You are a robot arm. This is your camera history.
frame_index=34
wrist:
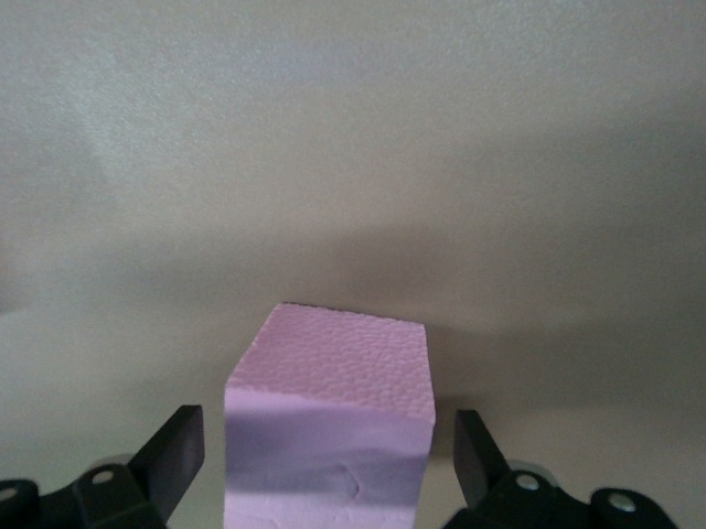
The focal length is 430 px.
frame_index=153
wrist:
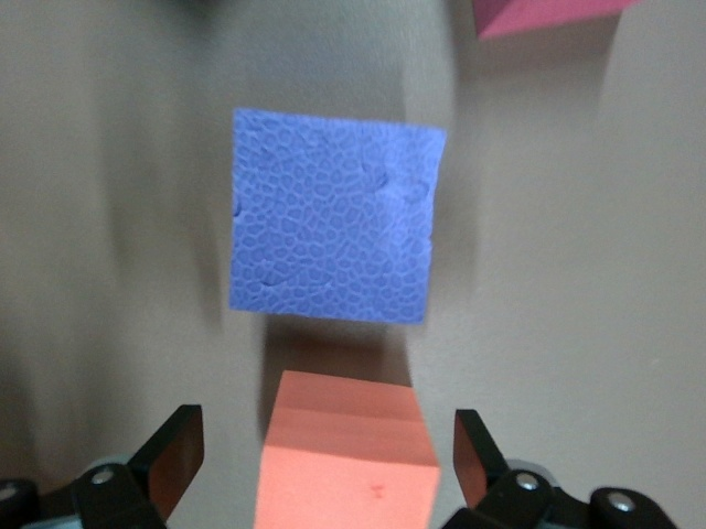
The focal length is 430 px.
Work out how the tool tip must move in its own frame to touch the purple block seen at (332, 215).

right by 0.1 inches, then up by 3.2 inches, then back by 1.2 inches

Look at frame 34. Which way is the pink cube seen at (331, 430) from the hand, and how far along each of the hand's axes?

right by 0.1 inches, then up by 0.9 inches, then back by 1.8 inches

